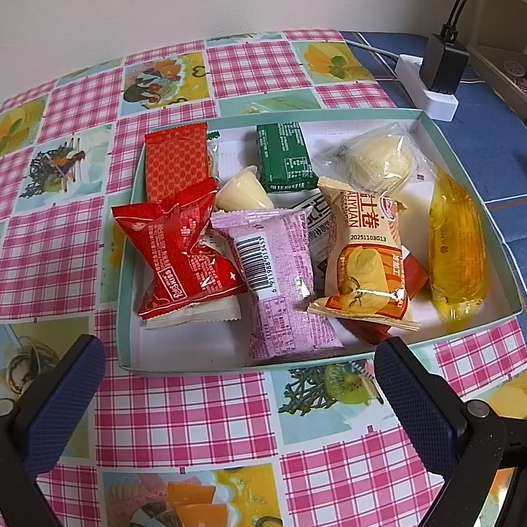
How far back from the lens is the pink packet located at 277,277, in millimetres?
It's 193 millimetres away.
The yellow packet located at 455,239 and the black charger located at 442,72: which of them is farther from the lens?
The farther one is the black charger.
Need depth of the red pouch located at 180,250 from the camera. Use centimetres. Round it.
19 centimetres from the camera.
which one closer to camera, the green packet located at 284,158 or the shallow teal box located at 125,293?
The shallow teal box is nearer the lens.
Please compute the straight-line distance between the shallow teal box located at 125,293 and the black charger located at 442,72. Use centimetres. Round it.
Around 40 centimetres.
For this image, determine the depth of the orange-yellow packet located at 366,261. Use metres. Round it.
0.17 metres from the camera.
